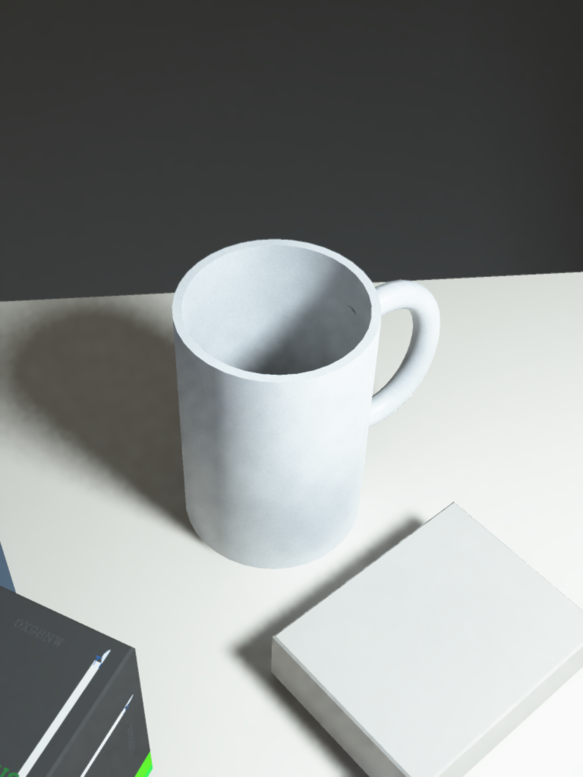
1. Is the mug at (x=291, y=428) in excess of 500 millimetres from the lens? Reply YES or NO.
NO
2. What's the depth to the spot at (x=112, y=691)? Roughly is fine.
Approximately 291 millimetres.
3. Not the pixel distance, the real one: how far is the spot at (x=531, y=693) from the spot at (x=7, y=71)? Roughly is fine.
approx 1663 millimetres
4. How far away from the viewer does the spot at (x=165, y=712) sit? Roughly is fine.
364 millimetres from the camera.
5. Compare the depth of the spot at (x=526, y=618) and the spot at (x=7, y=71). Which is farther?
The spot at (x=7, y=71) is farther.
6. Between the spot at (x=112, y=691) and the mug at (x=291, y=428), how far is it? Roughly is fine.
99 millimetres or so.
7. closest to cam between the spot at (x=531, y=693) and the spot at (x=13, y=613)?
It's the spot at (x=13, y=613).
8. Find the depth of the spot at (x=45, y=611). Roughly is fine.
About 301 millimetres from the camera.
